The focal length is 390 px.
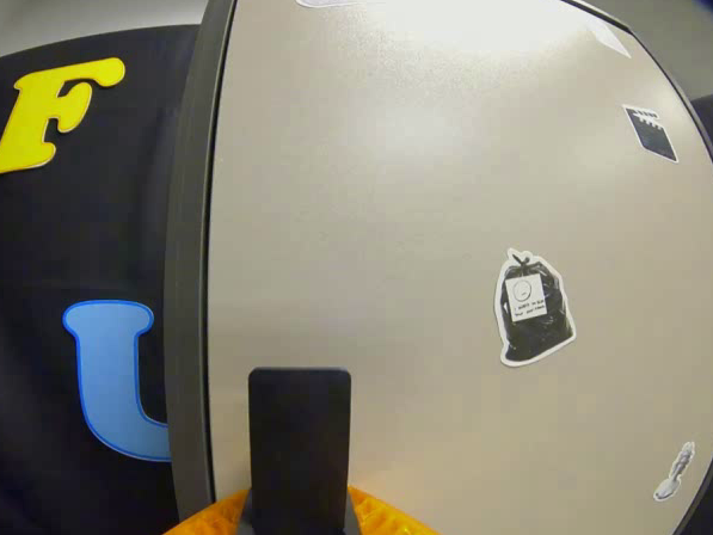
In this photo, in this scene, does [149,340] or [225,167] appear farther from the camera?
[149,340]

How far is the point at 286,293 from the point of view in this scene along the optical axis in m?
0.139

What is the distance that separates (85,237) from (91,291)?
0.380 ft

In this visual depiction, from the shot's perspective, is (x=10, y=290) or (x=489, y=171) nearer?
(x=489, y=171)

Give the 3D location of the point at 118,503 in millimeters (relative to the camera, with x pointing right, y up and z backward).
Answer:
(-407, -463, -468)

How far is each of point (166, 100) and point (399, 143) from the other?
28.62 inches

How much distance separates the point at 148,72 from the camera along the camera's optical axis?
66.5cm

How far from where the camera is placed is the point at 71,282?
1.785 ft

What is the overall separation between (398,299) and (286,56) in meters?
0.137

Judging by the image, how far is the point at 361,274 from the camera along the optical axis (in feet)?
0.471

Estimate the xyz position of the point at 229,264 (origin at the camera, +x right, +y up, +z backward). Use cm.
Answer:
(-4.7, 0.2, -14.1)

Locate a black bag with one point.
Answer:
(532, 308)

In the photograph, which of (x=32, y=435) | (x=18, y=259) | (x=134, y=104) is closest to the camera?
(x=32, y=435)

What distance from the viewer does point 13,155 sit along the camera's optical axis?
1.767ft

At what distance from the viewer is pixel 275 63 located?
15.7 centimetres

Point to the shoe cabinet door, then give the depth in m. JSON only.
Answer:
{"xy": [458, 237], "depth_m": 0.152}

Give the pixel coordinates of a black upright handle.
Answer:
(300, 452)

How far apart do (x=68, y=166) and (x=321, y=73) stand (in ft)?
2.239

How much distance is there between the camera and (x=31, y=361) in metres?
0.485

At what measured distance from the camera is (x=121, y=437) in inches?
19.74
